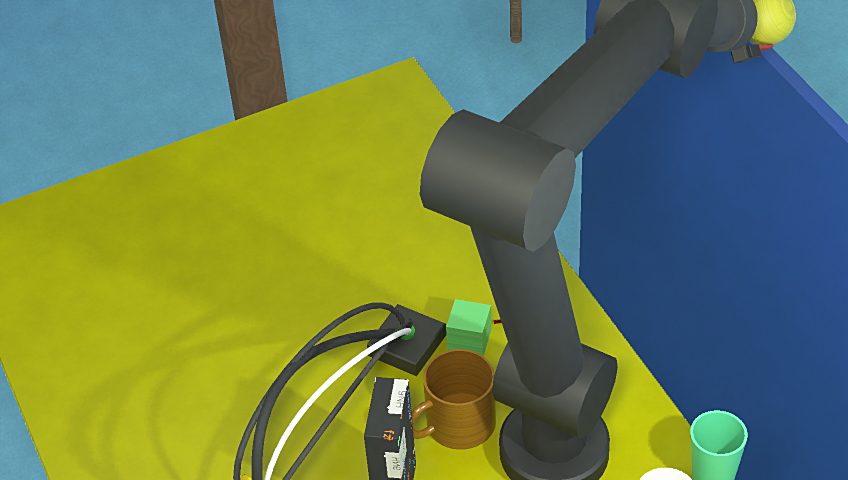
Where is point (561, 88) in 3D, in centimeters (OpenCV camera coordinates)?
(13.8, -15.2, 170.2)

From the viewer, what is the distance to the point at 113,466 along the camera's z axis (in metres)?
2.109

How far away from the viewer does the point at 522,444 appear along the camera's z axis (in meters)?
2.059

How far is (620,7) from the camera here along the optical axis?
196.0 cm

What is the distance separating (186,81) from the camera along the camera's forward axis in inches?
158.42

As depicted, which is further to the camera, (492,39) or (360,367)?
(492,39)

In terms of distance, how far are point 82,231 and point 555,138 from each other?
97.4 centimetres

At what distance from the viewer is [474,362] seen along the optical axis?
210.2cm

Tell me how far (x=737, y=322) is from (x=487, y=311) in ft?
1.951

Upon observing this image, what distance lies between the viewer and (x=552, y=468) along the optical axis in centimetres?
203.3

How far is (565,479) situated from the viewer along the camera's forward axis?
202.2cm

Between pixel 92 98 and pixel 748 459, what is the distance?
6.298 feet

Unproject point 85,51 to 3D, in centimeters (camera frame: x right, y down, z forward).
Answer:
(-81.9, -45.6, 411.7)

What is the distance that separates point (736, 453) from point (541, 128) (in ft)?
1.769

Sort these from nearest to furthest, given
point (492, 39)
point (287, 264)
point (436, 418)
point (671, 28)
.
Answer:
point (671, 28)
point (436, 418)
point (287, 264)
point (492, 39)

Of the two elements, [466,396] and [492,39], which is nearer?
[466,396]

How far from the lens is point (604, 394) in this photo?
1982 mm
